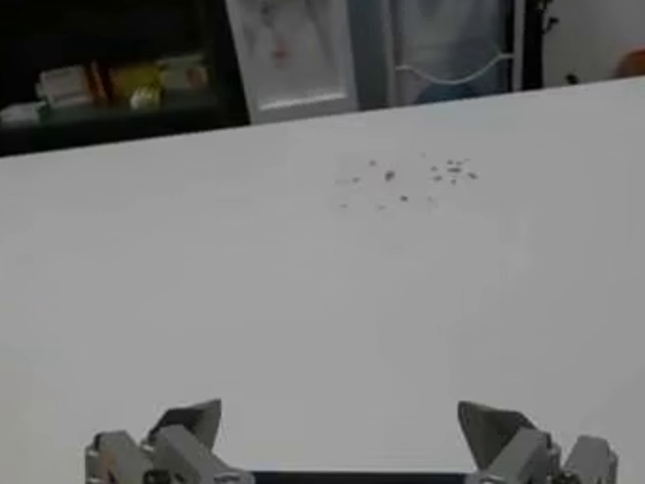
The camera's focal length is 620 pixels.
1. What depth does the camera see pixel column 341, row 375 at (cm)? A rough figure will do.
Around 35 cm.
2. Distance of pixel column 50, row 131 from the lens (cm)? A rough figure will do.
Around 183 cm.
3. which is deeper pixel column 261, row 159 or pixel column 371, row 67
Pixel column 371, row 67.
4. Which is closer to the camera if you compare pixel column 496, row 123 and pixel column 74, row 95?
Pixel column 496, row 123.
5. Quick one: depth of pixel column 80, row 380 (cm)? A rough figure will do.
Around 38 cm.
